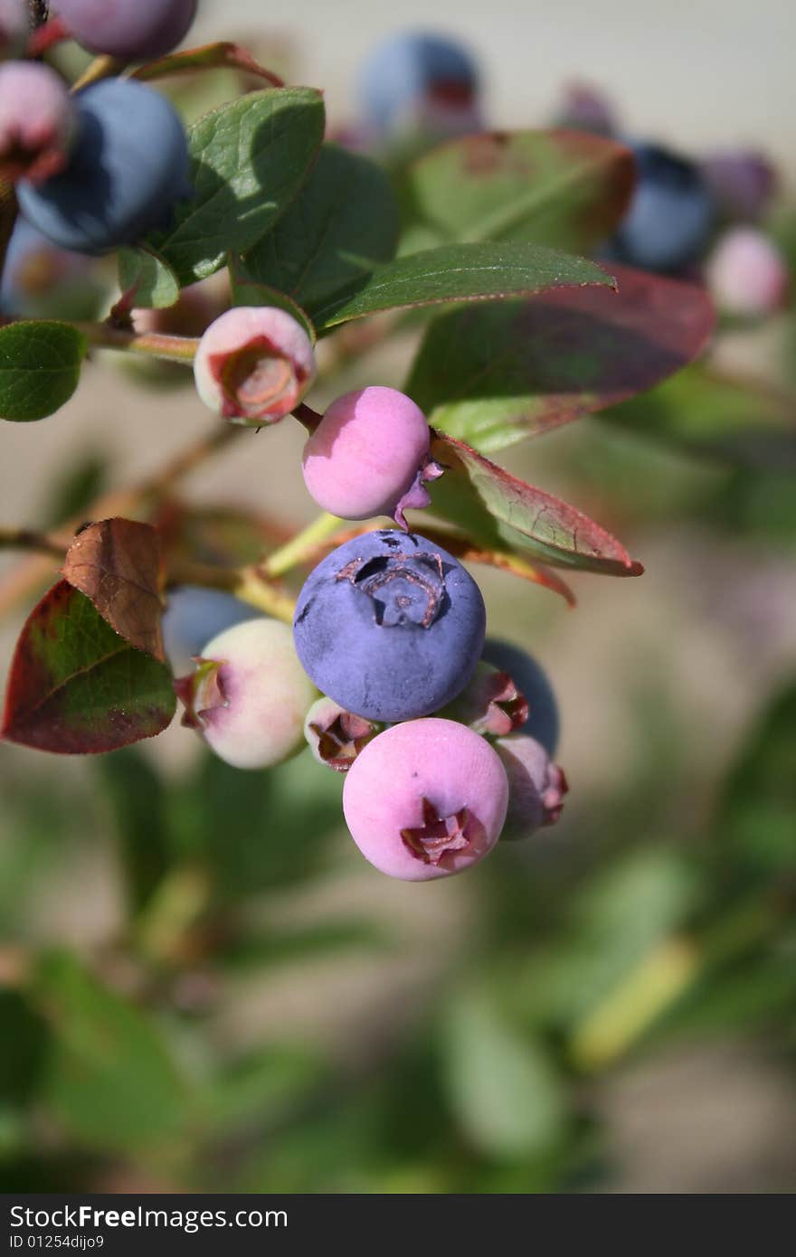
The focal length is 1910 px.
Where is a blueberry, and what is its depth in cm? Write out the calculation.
Position in the image: (389, 626)
Edge pixels: (300, 593), (477, 659)
Size in the image = sqrt((477 - 300)**2 + (659 - 593)**2) = 189 px
Actual size ~ 1.3 cm
Distance = focal length * actual size / size in the image = 1910 * 1.3 / 189 = 13.1 cm
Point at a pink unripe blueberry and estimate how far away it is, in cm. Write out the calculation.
Position in the image: (425, 799)
Edge pixels: (358, 847), (495, 751)
Size in the image = sqrt((495 - 358)**2 + (847 - 751)**2) = 167 px
Actual size ~ 1.2 cm
Distance = focal length * actual size / size in the image = 1910 * 1.2 / 167 = 13.7 cm
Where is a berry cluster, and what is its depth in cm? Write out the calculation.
Position in the image: (389, 706)
Edge pixels: (166, 616), (558, 812)
Size in the image = sqrt((558 - 166)**2 + (812 - 616)**2) = 438 px
Actual size ~ 3.1 cm
Distance = focal length * actual size / size in the image = 1910 * 3.1 / 438 = 13.5 cm
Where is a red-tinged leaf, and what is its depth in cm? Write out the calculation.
Position in the image: (554, 354)
Edge pixels: (414, 397), (711, 309)
Size in the image = sqrt((711 - 414)**2 + (397 - 309)**2) = 310 px
Actual size ~ 2.7 cm
Distance = focal length * actual size / size in the image = 1910 * 2.7 / 310 = 16.6 cm
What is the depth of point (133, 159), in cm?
13.5
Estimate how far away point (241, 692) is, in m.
0.145
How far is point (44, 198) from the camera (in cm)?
13.7
